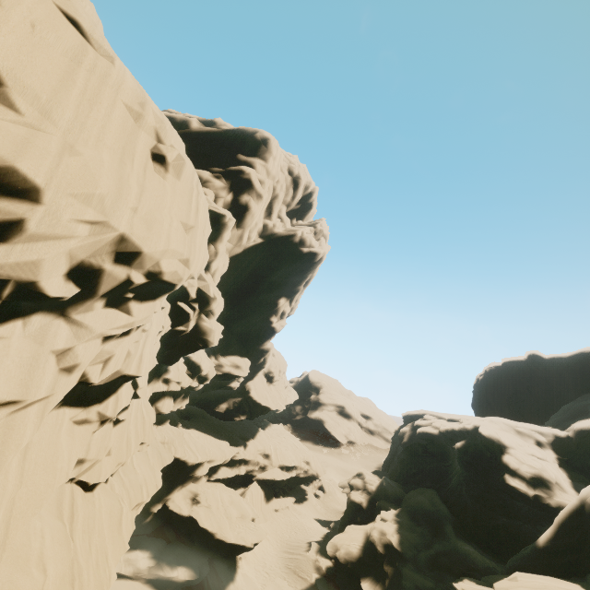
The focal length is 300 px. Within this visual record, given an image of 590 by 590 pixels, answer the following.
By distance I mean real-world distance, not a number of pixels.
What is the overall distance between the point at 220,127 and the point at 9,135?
1078 inches

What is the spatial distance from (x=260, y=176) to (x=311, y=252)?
1257 cm

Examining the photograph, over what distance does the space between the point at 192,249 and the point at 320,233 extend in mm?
31597

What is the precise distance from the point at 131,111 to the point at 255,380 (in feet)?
139

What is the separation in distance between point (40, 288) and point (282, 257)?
30986 millimetres

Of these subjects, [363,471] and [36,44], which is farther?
[363,471]

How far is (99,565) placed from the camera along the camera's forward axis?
33.2 ft

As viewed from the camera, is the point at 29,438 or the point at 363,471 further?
the point at 363,471

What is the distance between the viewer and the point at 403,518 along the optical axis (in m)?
29.9

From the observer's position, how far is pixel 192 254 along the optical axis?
39.0 ft

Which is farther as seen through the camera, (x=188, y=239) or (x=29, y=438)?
(x=188, y=239)

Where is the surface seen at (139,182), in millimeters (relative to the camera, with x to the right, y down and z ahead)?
(-5229, -3801, 9930)

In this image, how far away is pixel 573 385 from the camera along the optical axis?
140 ft

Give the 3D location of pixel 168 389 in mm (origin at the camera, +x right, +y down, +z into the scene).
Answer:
(-10534, 7853, 24516)

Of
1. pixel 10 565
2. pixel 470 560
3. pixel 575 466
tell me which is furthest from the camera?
pixel 575 466

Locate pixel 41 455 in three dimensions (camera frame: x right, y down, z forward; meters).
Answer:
(-6.94, 4.41, 8.09)

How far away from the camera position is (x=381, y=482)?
36500mm

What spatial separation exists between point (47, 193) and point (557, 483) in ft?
130

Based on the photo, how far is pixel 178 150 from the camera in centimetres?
1271

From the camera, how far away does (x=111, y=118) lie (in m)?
9.82

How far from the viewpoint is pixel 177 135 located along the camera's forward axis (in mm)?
13875

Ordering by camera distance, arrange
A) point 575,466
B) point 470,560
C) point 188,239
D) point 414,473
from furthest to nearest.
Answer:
point 414,473 → point 575,466 → point 470,560 → point 188,239

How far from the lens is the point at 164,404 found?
25531mm
